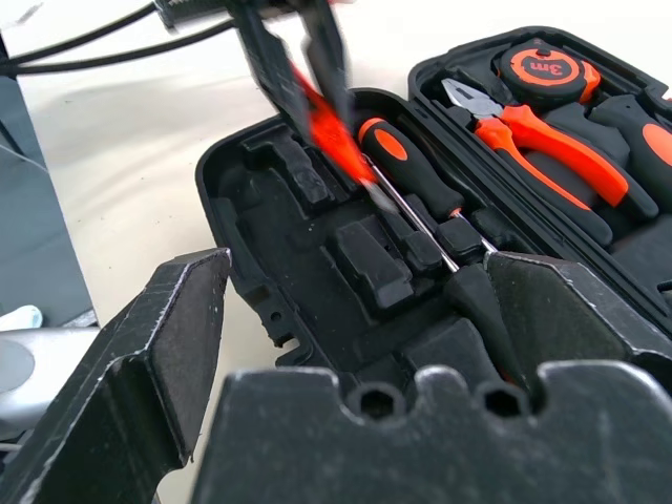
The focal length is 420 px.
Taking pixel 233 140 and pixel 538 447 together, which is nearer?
pixel 538 447

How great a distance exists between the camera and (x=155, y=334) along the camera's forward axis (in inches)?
2.40

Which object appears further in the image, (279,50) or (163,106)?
(163,106)

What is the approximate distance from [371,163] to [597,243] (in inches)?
4.89

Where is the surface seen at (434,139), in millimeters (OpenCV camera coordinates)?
(59, -64, 245)

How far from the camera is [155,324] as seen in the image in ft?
0.205

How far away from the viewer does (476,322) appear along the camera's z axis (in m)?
0.186

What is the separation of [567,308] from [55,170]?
319 mm

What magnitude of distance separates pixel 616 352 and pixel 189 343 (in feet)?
0.220

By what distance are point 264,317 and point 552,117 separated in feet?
0.701

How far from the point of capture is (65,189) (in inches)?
10.70

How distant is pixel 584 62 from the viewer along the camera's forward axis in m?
0.281

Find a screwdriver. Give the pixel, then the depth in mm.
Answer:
[415, 179], 234 mm

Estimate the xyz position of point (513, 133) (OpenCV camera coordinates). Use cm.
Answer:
(11.0, -7.0, 25.3)

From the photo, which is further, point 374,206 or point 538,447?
point 374,206

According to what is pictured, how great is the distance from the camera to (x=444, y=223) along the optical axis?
0.216 metres

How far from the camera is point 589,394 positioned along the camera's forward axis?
4.8 cm

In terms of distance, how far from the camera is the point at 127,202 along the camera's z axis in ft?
0.862
